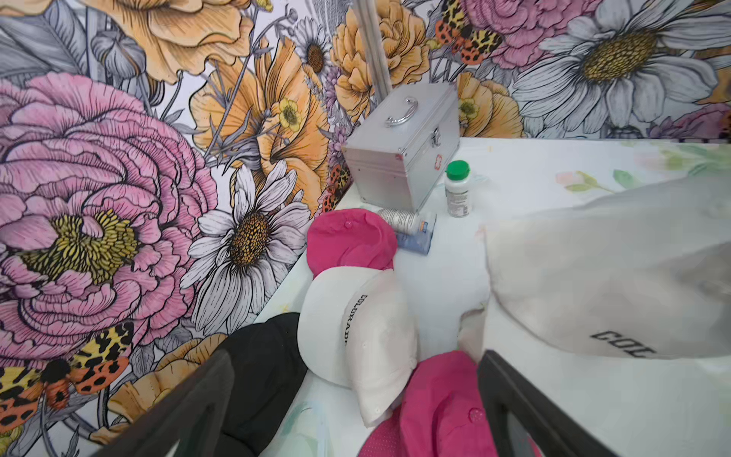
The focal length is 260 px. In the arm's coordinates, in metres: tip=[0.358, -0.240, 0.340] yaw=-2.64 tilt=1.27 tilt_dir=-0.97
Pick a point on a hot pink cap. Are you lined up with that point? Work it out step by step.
Hot pink cap: at (351, 238)
Going straight down, the gripper lands at: (442, 453)
Offset right in the image ≈ -0.106 m
Offset up in the image ≈ 0.319 m
Image right, in the arm's axes = (cos(yaw), sin(yaw)) = (cos(-2.64), sin(-2.64)) = (-0.877, -0.481)
Image up, in the arm's axes = (-sin(yaw), cos(yaw)) = (0.481, -0.877)
Move = offset right × image right + offset up × image up = -0.106 × (-0.877, -0.481) + 0.319 × (0.481, -0.877) = (0.246, -0.229) m
Goal = tip + move = (0.358, -0.240) + (0.246, -0.229) = (0.604, -0.469) m
Length of the move = √(0.246² + (-0.229)²) = 0.336 m
Lined up (within 0.02 m)? 0.336 ≥ 0.02, so no
